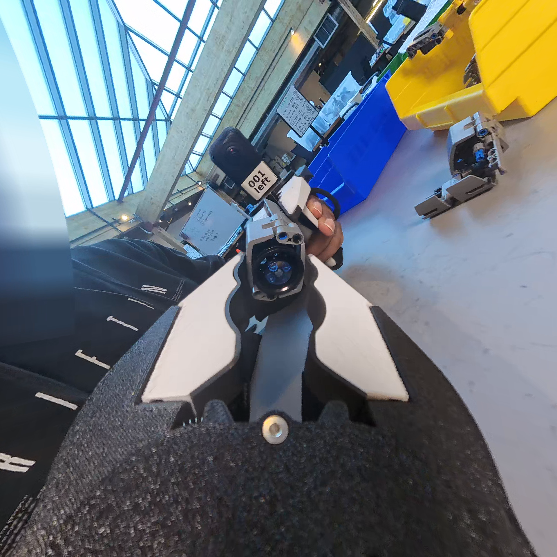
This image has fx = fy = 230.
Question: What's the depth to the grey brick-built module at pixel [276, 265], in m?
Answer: 0.133 metres, roughly.

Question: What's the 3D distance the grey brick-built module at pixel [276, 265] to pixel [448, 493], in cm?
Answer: My estimate is 10.7 centimetres.

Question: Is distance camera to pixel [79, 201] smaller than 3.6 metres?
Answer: Nope.

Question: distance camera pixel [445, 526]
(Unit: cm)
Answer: Its depth is about 3.9 centimetres.

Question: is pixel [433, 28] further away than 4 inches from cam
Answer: Yep.

